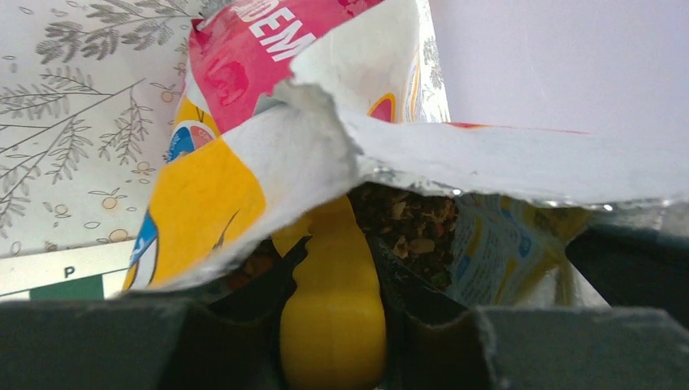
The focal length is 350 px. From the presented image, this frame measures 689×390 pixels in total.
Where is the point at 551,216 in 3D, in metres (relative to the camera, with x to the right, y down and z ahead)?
(0.077, 0.007, 0.130)

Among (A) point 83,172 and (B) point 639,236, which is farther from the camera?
(A) point 83,172

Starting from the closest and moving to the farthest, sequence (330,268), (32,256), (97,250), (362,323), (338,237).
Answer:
(362,323) < (330,268) < (338,237) < (32,256) < (97,250)

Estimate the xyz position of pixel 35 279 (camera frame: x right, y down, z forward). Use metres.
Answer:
(-0.189, 0.049, 0.210)

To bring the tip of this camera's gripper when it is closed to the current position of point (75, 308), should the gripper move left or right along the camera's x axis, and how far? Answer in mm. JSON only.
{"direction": "left", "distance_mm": 25}

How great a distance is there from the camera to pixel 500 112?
62.5 cm

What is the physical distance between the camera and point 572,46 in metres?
0.516

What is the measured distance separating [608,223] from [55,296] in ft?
0.963

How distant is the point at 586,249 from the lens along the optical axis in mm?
117

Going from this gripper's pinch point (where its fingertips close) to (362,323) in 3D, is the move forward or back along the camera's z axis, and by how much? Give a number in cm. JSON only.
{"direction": "back", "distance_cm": 7.4}

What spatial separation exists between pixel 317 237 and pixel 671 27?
23.11 inches

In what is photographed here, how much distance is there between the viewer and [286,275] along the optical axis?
0.320 ft

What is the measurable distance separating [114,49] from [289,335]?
0.253 m

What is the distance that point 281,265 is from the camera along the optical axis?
4.10 inches

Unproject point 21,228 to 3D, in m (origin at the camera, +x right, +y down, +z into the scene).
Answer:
(-0.192, 0.018, 0.205)

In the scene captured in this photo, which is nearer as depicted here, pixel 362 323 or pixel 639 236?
pixel 362 323

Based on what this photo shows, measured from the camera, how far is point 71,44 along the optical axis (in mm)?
217

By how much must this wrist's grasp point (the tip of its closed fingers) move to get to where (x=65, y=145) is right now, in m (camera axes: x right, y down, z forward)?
(-0.175, -0.053, 0.069)

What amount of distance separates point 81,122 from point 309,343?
23.6 centimetres

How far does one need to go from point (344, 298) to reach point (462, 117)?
0.657m

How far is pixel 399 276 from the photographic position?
3.93 inches

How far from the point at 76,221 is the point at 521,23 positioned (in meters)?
0.615

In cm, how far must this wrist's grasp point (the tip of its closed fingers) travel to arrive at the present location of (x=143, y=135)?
19.0

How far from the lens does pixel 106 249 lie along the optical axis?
0.238m

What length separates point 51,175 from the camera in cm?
21.4

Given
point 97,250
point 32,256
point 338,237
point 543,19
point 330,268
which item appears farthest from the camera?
point 543,19

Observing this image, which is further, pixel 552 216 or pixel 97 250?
pixel 97 250
